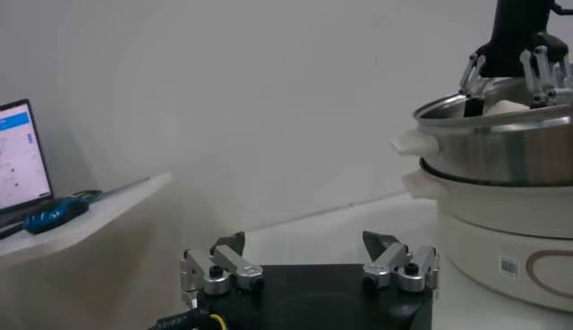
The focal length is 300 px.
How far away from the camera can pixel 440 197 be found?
1.190 ft

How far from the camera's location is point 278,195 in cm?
73.4

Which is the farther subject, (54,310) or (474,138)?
(54,310)

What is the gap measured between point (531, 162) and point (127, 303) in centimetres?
97.6

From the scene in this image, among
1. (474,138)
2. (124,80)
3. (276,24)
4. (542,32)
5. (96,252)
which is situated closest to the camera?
(474,138)

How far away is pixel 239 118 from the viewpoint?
27.35 inches

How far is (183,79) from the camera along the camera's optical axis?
682 millimetres

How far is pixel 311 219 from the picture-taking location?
0.712 meters

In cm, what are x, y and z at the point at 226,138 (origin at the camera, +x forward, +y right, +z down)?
(70.9, -15.2, -7.0)

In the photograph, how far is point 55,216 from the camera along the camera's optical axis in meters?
0.421

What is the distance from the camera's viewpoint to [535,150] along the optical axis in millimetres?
260

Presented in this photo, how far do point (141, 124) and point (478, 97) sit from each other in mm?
695

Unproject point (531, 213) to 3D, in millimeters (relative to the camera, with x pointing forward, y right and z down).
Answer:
(281, 233, 44)

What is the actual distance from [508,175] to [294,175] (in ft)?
1.580

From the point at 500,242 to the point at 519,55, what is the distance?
21.3cm

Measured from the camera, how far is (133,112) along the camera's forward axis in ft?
2.325

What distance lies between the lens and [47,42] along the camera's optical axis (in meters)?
0.685

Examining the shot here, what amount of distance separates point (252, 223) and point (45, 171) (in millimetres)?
494

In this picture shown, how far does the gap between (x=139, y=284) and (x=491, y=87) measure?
94.1 centimetres

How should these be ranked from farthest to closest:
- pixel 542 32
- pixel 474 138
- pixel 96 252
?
pixel 96 252
pixel 542 32
pixel 474 138

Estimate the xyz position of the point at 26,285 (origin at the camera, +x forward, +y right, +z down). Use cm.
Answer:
(85.1, -76.7, 34.3)

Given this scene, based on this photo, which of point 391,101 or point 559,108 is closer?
point 559,108

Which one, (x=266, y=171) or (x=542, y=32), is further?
(x=266, y=171)
